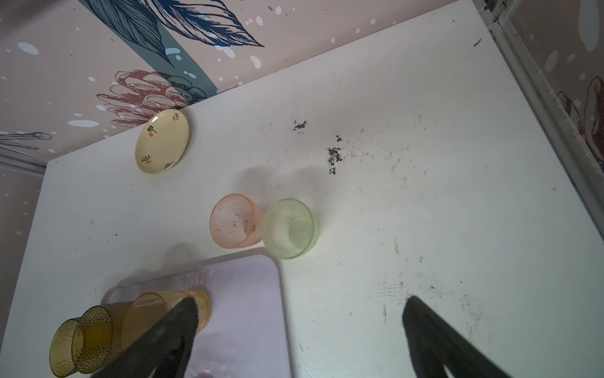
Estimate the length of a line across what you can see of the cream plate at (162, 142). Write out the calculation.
Real size ≈ 15.0 cm
Opposite edges: (147, 172), (178, 110)
Size in the image = √((178 − 147)² + (172 − 110)²) = 69 px
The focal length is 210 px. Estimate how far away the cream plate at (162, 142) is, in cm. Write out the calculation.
Distance from the camera = focal length × real size ÷ size in the image = 210 × 15.0 ÷ 69 = 45.7 cm
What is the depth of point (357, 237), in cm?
32.2
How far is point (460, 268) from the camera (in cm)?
27.5
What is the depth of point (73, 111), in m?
0.503
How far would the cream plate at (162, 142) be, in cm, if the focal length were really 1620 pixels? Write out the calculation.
Distance from the camera = focal length × real size ÷ size in the image = 1620 × 15.0 ÷ 69 = 352.2 cm
